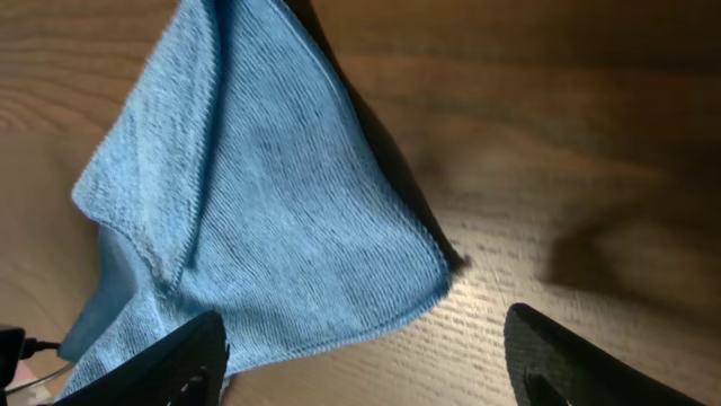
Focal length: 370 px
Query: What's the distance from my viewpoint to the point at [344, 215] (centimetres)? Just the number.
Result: 13.1
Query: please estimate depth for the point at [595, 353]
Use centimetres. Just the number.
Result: 6.4
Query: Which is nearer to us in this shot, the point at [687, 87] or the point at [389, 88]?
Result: point at [687, 87]
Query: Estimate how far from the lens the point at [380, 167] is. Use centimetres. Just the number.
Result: 12.4
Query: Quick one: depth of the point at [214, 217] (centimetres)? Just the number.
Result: 17.0
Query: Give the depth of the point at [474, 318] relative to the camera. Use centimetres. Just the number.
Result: 11.7
